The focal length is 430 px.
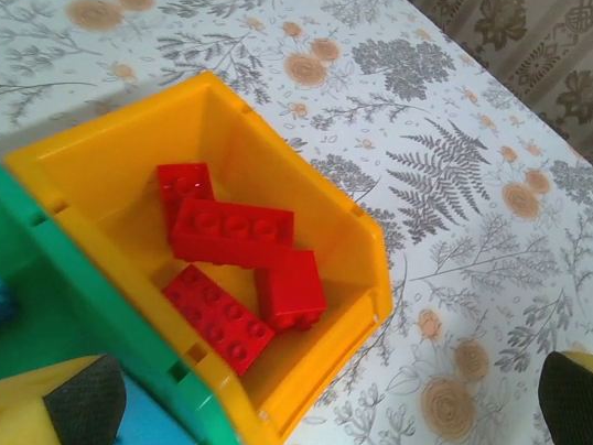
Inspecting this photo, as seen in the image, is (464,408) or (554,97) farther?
(554,97)

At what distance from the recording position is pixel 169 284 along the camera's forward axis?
0.797ft

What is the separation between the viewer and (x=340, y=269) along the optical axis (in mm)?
264

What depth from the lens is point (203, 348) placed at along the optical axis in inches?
6.97

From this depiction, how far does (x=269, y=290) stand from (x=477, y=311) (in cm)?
17.2

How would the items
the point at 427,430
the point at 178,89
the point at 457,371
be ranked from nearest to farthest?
the point at 178,89 < the point at 427,430 < the point at 457,371

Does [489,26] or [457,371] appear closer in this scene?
[457,371]

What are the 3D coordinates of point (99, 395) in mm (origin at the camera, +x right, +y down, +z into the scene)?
(-40, 35, 89)

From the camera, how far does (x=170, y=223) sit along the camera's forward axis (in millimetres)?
260

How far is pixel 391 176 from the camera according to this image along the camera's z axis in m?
0.36

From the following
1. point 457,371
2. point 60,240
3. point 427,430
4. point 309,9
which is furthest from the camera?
point 309,9

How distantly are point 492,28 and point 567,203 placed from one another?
0.26 metres

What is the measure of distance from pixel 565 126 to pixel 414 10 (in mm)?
241

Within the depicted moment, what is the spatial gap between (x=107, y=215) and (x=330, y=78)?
0.783ft

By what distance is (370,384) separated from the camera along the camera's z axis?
27.1 cm

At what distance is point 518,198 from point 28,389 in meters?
0.41

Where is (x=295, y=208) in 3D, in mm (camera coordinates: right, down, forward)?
(0, -8, 260)

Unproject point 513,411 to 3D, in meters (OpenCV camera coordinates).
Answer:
(0.150, 0.131, 0.287)

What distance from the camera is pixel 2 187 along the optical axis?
189 millimetres

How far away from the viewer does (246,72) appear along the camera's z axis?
1.233ft

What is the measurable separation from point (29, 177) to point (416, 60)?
0.40 m

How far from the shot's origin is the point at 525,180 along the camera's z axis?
1.347 feet
